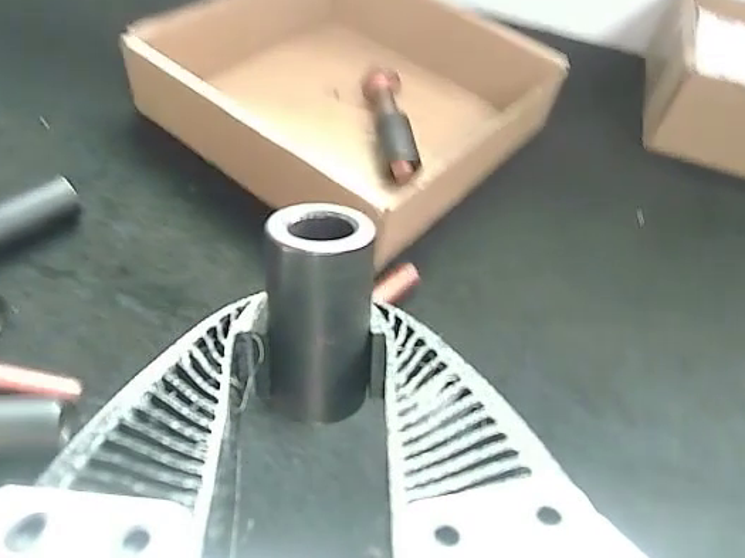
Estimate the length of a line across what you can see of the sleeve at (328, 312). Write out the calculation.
True span ~ 1.9 cm
Opposite edges: (269, 312), (370, 313)
Apparent span = sqrt((370 - 269)**2 + (313 - 312)**2) = 101 px
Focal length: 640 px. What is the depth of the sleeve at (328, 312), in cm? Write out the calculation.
Depth = focal length * true span / apparent span = 640 * 1.9 / 101 = 12.0 cm
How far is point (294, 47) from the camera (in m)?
0.382
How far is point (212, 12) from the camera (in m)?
0.338
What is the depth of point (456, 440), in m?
0.092
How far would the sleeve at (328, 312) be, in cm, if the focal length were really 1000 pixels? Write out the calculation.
Depth = focal length * true span / apparent span = 1000 * 1.9 / 101 = 18.8 cm
